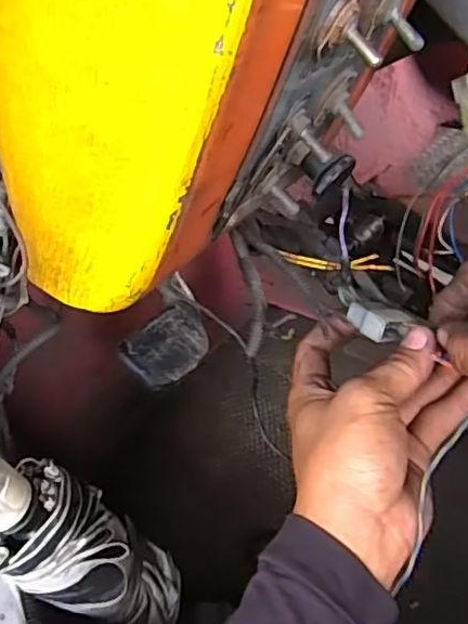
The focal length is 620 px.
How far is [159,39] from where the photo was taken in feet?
0.618

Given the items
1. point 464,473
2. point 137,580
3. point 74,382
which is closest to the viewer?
point 137,580

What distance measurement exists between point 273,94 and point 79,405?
22.00 inches

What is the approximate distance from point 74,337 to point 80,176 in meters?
0.488

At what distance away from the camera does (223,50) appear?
179 mm

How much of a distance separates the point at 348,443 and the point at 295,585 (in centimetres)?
7.0

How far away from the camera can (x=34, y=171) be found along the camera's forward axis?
270mm

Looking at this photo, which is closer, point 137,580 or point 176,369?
point 137,580

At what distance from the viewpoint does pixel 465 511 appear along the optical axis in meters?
0.781

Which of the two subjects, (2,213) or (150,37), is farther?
(2,213)

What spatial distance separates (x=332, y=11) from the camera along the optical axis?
218mm

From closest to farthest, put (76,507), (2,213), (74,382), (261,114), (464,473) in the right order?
1. (261,114)
2. (2,213)
3. (76,507)
4. (74,382)
5. (464,473)

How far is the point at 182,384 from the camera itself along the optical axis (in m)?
0.773

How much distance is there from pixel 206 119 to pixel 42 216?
122mm

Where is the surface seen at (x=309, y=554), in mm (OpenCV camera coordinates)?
(33, 110, 297)

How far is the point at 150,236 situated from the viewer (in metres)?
0.246

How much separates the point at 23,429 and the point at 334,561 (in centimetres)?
47.5

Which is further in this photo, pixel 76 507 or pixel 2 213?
pixel 76 507

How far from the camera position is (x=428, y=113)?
142.7 cm

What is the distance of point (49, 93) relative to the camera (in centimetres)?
23.3

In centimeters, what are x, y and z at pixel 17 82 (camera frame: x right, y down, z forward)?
(-9.0, -9.5, 24.2)

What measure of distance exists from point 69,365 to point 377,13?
55.7cm

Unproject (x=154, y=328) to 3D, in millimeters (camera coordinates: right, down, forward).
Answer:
(-74, 14, 563)
